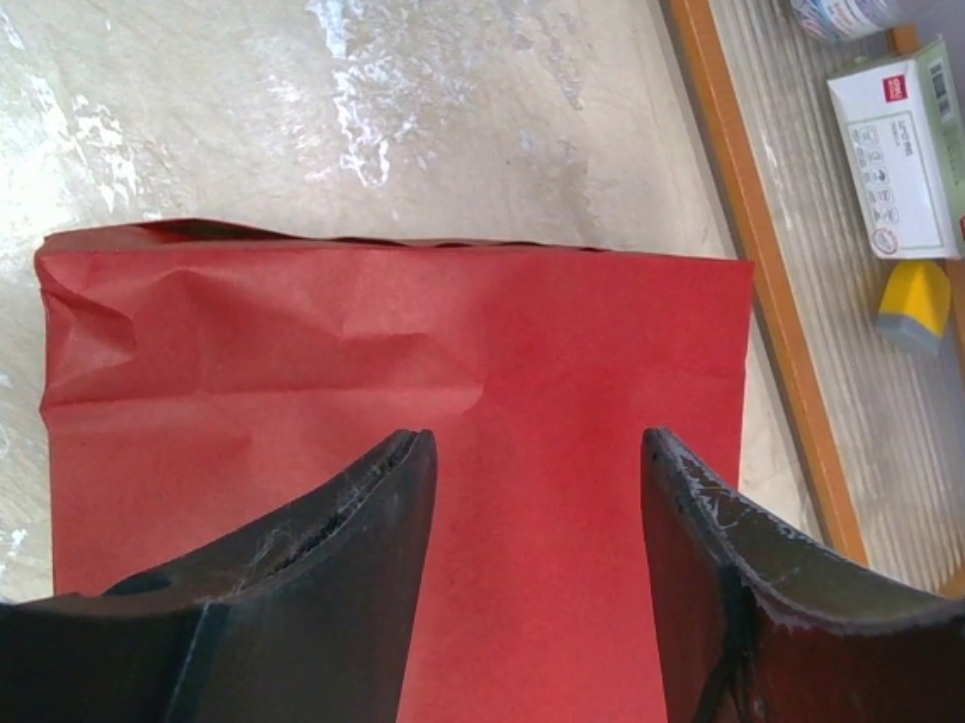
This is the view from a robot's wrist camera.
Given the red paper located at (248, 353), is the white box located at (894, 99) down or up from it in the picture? up
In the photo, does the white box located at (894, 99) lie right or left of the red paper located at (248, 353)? right
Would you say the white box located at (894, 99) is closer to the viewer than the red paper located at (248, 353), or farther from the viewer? farther
